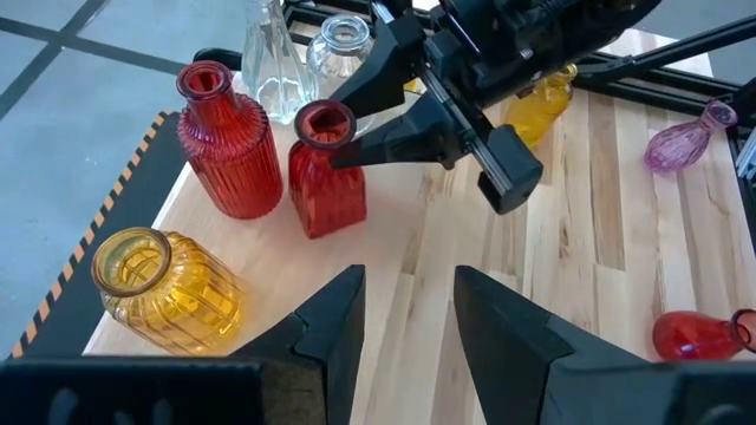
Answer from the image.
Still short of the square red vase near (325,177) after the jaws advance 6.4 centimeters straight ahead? Yes
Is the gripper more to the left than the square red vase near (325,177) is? No
